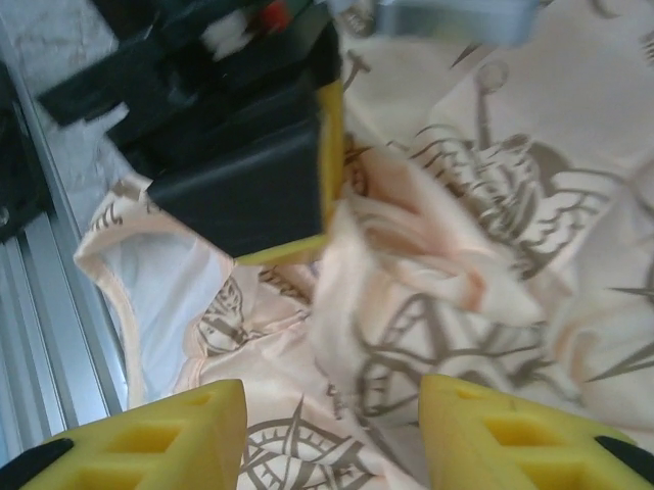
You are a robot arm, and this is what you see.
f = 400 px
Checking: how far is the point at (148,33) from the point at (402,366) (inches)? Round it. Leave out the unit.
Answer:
4
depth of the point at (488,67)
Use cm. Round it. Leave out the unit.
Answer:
21
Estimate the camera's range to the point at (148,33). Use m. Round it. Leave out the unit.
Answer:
0.09
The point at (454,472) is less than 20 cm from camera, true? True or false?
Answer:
True.
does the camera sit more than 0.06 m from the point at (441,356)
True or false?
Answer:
True.
